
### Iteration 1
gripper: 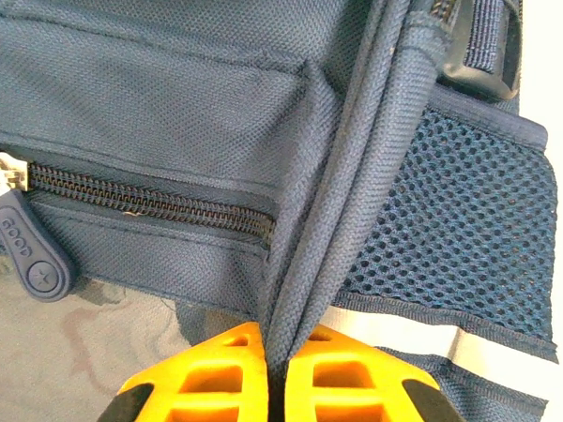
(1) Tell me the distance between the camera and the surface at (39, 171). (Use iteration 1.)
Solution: Depth: 4.2 in.

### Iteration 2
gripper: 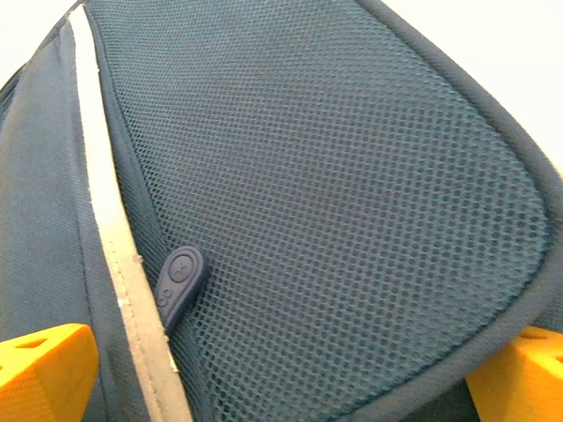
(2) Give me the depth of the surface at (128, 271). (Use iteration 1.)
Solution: It's 4.2 in away.
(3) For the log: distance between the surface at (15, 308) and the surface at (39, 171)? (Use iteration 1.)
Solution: 2.0 in
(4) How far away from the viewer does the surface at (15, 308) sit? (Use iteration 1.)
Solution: The depth is 4.8 in.
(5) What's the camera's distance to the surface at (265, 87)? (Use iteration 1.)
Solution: 3.6 in or so.
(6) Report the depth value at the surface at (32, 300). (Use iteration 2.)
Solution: Looks like 4.7 in.
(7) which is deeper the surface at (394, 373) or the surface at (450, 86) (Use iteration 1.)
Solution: I think the surface at (450, 86).
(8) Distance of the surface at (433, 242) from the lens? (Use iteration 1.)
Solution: 4.0 in or so.
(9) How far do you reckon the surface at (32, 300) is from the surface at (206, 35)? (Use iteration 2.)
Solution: ~4.5 in
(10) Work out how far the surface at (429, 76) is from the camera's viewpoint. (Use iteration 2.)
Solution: It's about 3.8 in away.
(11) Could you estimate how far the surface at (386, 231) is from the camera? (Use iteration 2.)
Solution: Approximately 3.4 in.
